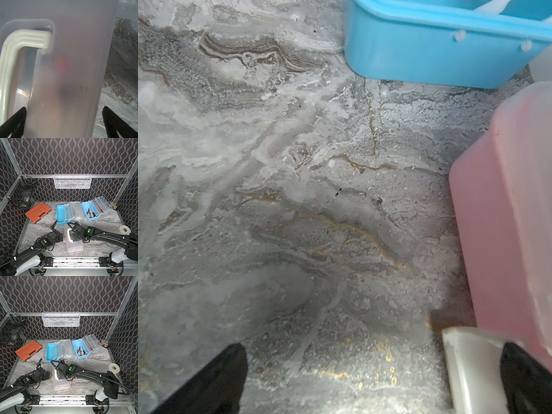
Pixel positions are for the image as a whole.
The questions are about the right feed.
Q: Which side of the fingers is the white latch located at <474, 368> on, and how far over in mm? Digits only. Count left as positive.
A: -57
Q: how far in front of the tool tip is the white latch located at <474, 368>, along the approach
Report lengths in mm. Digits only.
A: 29
